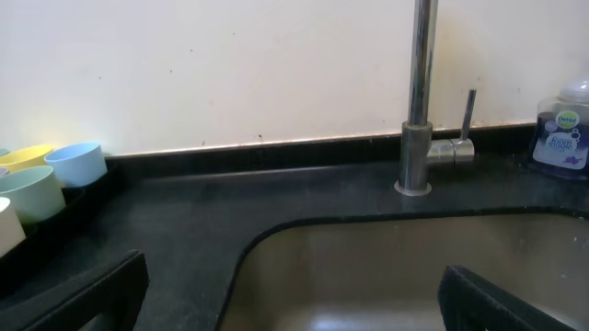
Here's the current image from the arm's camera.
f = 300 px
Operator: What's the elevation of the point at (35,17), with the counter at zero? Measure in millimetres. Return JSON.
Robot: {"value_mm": 275}
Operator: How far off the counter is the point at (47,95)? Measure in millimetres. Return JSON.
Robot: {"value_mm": 161}
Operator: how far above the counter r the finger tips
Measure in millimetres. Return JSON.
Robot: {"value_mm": 171}
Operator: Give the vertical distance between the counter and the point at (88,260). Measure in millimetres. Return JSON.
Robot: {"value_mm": 0}
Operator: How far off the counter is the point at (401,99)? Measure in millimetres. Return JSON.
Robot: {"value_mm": 100}
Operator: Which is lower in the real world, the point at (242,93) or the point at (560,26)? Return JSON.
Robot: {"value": "point at (242,93)"}
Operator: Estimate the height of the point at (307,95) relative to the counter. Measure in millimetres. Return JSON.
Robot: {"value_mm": 120}
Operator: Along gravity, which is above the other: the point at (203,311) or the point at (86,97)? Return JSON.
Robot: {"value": "point at (86,97)"}
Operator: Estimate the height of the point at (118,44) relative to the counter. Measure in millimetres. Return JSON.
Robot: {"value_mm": 225}
